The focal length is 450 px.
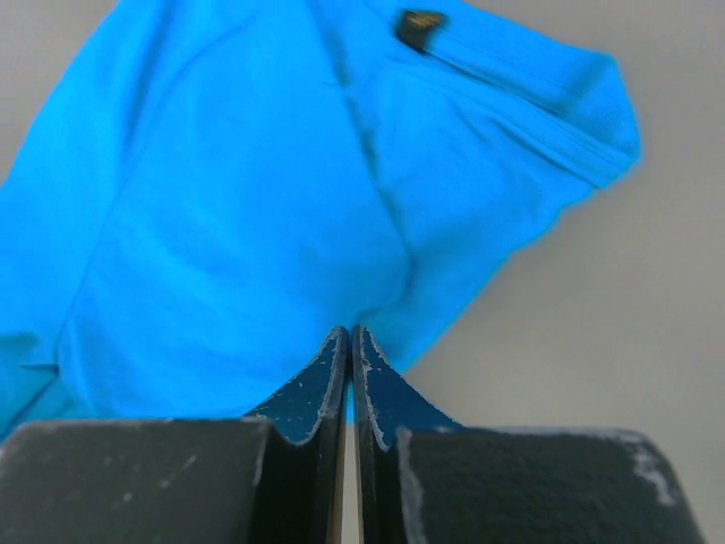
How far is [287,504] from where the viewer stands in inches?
1.55

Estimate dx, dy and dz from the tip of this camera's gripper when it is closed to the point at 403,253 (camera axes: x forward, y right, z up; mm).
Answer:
(24, 20, 29)

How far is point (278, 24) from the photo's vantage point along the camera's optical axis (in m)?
0.179

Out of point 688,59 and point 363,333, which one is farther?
point 688,59

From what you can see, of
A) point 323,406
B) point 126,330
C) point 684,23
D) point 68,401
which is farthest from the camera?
point 68,401

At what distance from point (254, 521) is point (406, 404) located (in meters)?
0.058

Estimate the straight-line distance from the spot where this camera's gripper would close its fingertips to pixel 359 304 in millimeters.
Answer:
31

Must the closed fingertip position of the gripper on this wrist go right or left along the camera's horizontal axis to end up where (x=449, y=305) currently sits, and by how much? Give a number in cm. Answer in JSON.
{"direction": "right", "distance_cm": 3.8}

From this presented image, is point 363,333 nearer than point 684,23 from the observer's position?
Yes

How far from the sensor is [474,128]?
16.0cm

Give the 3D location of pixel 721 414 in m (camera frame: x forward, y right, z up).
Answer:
(0.159, 0.130, -0.050)

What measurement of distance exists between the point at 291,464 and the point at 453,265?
0.451 feet

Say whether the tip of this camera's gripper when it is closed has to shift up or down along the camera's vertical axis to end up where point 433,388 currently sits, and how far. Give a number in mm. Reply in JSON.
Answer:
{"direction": "down", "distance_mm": 27}

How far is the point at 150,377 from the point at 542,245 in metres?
0.183

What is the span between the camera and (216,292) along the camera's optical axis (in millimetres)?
193

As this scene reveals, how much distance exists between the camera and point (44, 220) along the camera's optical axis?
227 mm

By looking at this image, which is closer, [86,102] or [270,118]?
[270,118]

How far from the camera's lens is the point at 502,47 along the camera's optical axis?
0.168 meters

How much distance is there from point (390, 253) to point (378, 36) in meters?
0.089

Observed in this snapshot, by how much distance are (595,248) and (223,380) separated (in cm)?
16.3

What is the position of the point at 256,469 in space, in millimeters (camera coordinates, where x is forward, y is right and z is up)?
(31, -8, -14)

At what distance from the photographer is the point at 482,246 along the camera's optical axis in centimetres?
16.6

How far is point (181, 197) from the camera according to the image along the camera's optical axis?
201 mm

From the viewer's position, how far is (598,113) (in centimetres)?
15.2

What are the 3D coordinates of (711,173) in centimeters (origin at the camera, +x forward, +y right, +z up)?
(15.6, 12.5, 3.6)

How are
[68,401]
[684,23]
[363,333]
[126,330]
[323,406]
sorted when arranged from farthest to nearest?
1. [68,401]
2. [126,330]
3. [684,23]
4. [363,333]
5. [323,406]

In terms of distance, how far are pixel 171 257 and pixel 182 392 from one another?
62 mm
